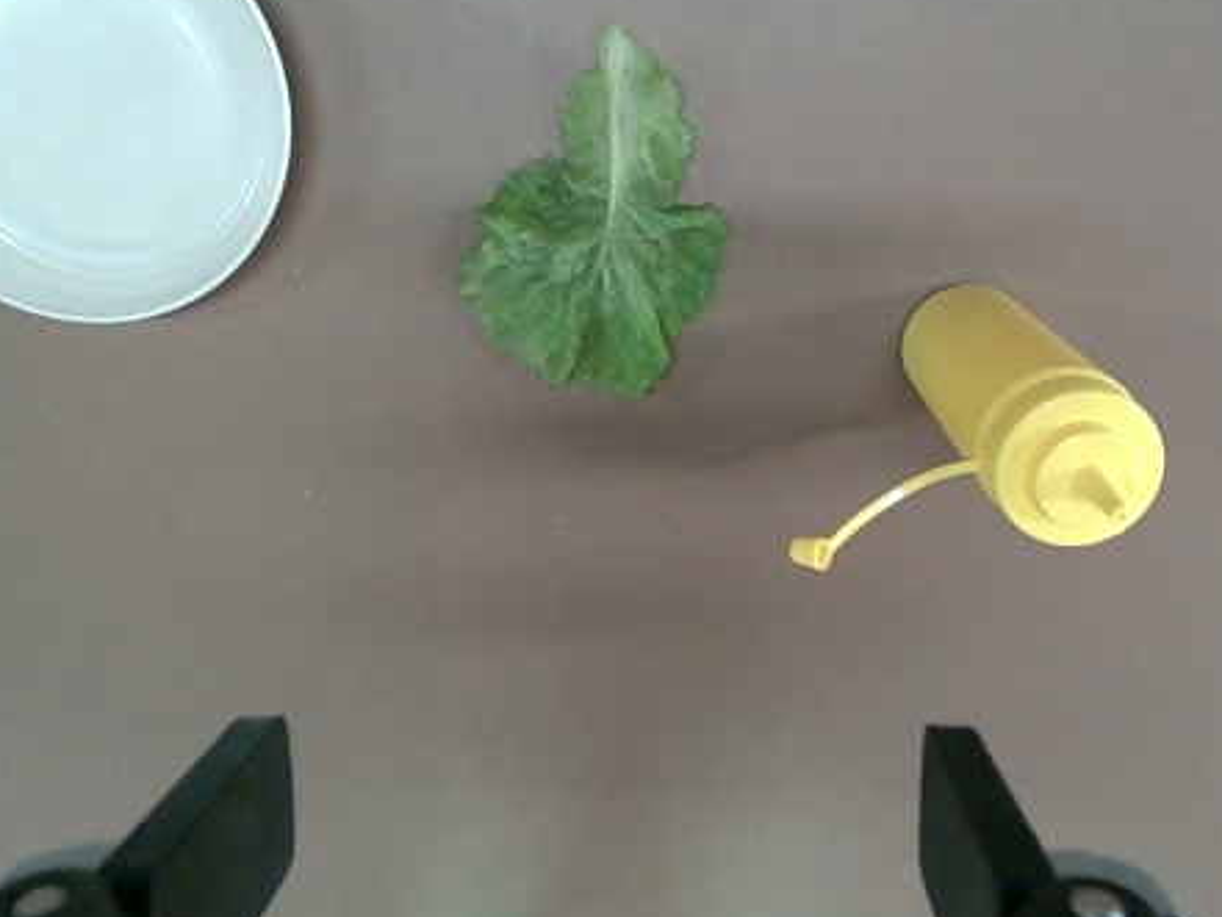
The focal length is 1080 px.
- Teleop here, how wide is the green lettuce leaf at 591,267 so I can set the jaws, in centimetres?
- Roughly 10.8 cm.
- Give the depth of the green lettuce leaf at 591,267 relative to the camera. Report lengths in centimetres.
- Roughly 50.9 cm.
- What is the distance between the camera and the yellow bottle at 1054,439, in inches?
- Roughly 14.8 in.
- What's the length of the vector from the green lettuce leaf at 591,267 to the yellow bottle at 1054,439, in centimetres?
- Roughly 23.1 cm.
